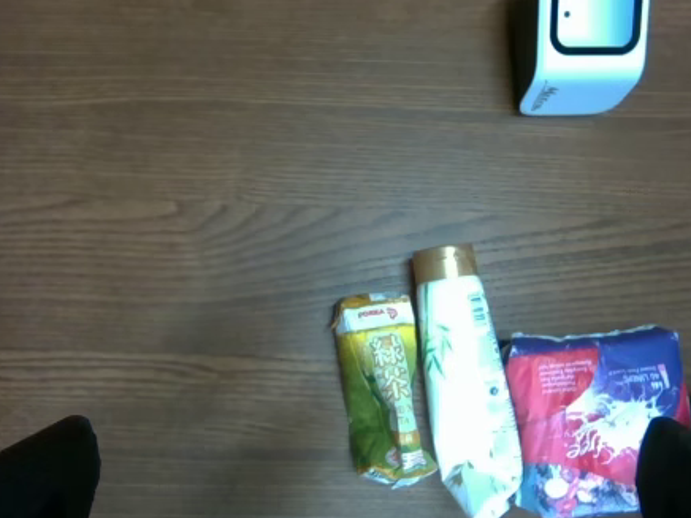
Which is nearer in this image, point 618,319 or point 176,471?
point 176,471

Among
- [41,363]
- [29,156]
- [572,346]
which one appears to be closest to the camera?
[572,346]

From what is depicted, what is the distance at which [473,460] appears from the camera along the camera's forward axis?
1.203ft

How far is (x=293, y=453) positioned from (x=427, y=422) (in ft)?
0.350

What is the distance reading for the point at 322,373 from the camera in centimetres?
40.8

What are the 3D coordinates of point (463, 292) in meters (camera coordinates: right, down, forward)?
(0.087, 0.024, 0.376)

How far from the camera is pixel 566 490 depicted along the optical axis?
0.345 metres

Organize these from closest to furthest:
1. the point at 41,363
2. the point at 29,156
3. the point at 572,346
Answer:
the point at 572,346 → the point at 41,363 → the point at 29,156

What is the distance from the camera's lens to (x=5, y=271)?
40.9 cm

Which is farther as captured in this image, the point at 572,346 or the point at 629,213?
the point at 629,213

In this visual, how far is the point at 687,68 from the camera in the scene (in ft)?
1.533

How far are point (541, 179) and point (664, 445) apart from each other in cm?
39.1

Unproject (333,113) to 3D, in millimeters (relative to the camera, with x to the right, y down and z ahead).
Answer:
(-10, -125, 443)

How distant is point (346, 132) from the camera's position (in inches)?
17.36

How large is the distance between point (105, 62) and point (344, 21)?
0.208 meters

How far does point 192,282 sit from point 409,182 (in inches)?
7.73

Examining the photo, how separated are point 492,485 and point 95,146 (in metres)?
0.405

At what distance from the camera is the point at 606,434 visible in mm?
347

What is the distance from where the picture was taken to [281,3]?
1.501ft

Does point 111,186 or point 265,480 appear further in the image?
point 111,186

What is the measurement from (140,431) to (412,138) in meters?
0.322

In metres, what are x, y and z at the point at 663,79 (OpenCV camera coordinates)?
(0.293, -0.165, 0.464)

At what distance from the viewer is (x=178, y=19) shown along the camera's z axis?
0.451 m
